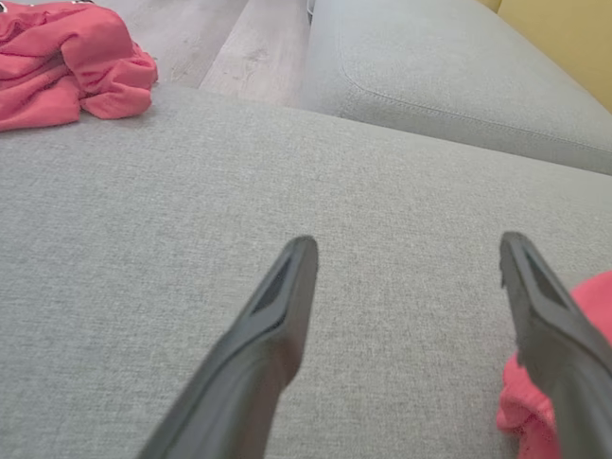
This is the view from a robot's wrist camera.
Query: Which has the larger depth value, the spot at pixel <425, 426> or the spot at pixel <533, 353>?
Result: The spot at pixel <425, 426>.
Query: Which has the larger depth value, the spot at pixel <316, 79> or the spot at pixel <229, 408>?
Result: The spot at pixel <316, 79>.
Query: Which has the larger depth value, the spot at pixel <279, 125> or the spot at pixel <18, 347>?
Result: The spot at pixel <279, 125>.
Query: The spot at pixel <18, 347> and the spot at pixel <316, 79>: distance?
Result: Approx. 626 millimetres.
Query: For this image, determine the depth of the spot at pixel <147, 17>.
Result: Approx. 1628 millimetres.
